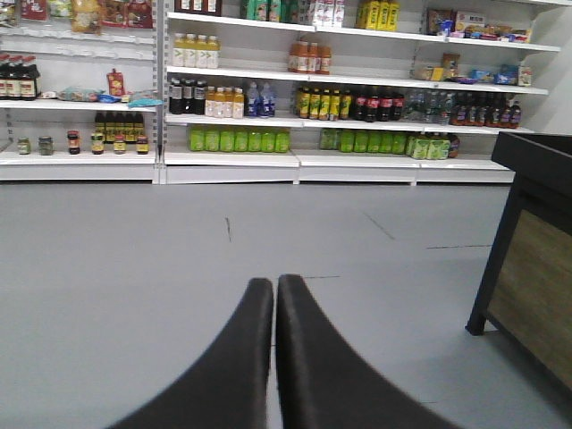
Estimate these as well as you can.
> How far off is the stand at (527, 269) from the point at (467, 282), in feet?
2 ft
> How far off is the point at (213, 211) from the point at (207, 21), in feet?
4 ft
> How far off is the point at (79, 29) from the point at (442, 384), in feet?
9 ft
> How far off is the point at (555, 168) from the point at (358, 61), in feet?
7 ft
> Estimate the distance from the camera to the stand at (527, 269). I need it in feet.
5 ft
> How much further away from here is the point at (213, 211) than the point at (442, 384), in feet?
3 ft
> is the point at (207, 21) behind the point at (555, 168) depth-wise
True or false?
true
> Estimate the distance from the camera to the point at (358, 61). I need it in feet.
10 ft
